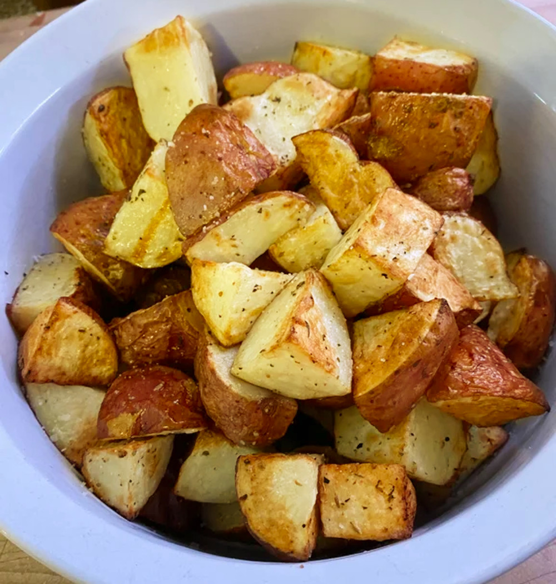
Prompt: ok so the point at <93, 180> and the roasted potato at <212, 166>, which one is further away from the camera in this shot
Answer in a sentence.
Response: The point at <93, 180> is deeper.

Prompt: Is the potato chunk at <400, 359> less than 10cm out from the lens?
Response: No.

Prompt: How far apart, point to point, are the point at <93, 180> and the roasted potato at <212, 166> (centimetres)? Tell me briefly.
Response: Estimated: 7.7cm.

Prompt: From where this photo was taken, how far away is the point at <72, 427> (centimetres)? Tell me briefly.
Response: 29.4cm from the camera.

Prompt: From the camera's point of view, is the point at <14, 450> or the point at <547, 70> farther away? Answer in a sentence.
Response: The point at <547, 70> is further away.

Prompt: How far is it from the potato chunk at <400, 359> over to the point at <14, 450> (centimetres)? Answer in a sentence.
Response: The distance is about 10.9cm.

